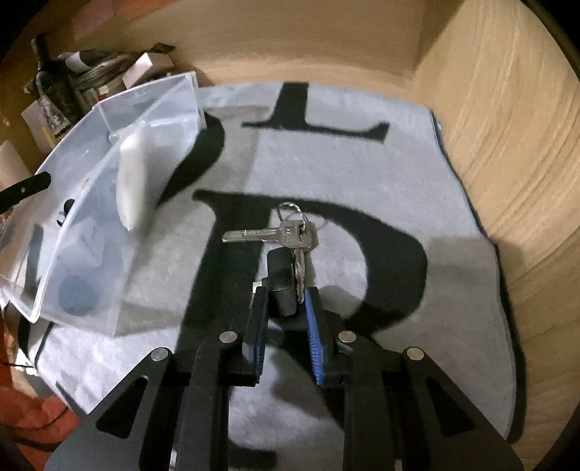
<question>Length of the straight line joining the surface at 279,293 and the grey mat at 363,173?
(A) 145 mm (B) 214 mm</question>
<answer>(A) 145 mm</answer>
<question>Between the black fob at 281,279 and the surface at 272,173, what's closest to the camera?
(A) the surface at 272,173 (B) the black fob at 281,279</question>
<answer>(B) the black fob at 281,279</answer>
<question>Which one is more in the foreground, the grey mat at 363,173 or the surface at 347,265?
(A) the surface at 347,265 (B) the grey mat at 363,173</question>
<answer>(A) the surface at 347,265</answer>
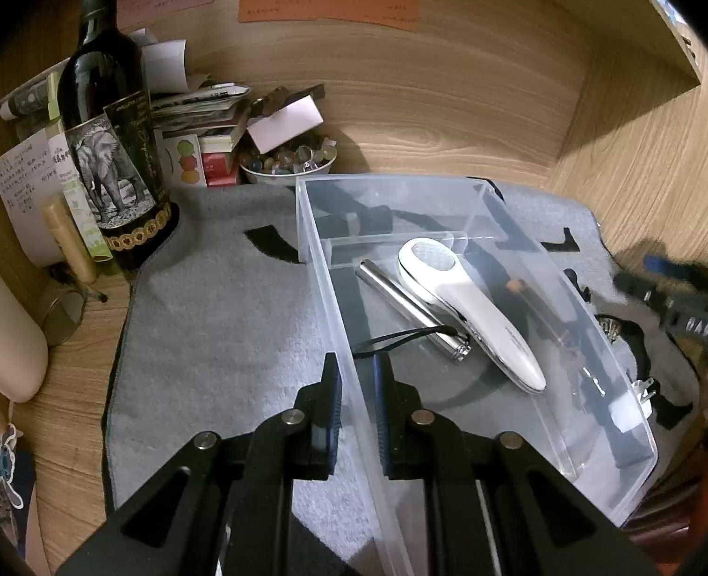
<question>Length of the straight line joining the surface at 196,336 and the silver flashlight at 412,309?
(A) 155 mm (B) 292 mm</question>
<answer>(A) 155 mm</answer>
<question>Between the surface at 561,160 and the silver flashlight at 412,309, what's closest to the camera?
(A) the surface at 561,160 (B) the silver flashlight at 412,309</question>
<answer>(B) the silver flashlight at 412,309</answer>
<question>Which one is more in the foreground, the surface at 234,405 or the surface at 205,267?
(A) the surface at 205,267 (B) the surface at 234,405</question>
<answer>(B) the surface at 234,405</answer>
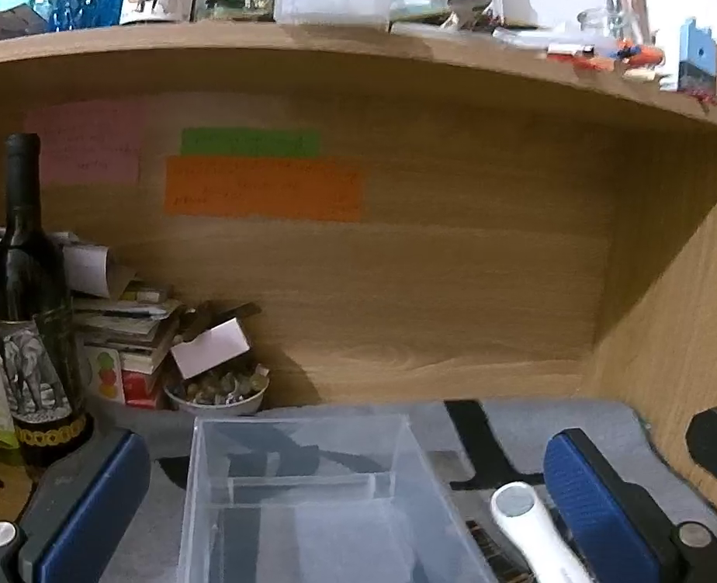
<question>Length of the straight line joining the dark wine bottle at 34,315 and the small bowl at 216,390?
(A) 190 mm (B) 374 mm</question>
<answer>(A) 190 mm</answer>
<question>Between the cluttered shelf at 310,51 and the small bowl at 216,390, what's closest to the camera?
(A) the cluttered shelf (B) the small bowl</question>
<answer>(A) the cluttered shelf</answer>
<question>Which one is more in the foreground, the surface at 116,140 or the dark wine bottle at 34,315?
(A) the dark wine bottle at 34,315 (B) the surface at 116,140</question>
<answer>(A) the dark wine bottle at 34,315</answer>
